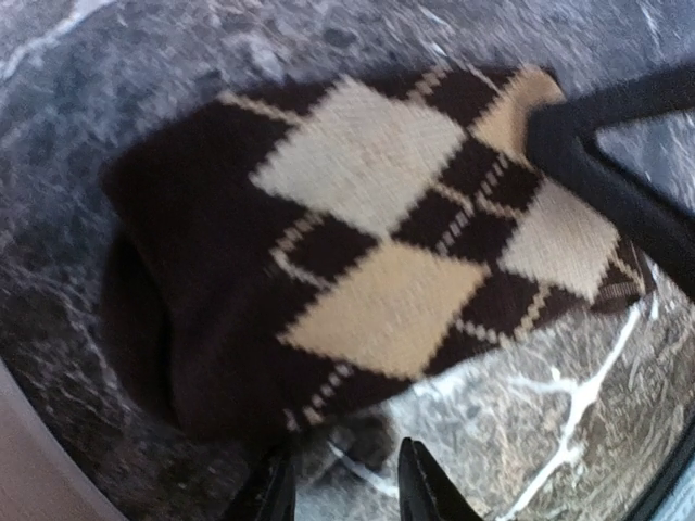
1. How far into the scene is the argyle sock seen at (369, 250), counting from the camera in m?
0.083
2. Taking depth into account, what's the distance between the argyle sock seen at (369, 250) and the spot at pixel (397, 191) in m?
0.015
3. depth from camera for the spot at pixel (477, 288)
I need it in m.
0.091
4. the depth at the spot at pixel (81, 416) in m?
0.084
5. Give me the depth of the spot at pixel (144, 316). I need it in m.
0.084
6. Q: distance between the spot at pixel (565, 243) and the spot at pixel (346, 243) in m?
0.063
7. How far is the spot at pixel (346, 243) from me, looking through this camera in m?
0.082
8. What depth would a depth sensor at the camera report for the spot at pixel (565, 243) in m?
0.092
